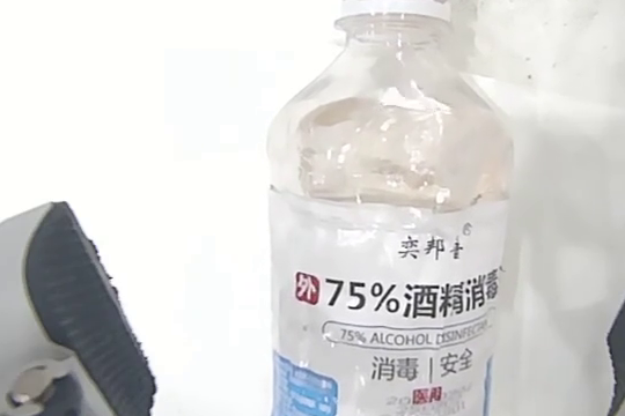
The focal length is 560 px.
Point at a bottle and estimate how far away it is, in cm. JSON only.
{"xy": [389, 160], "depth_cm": 12.9}
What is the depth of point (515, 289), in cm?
18.4
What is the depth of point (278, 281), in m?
0.144
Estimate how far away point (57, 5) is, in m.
0.202
